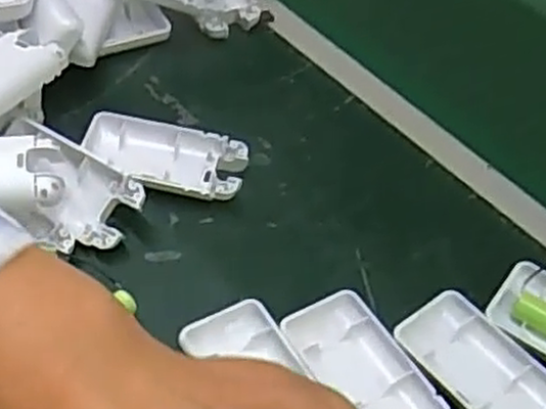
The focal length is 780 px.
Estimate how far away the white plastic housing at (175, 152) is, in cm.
45.7
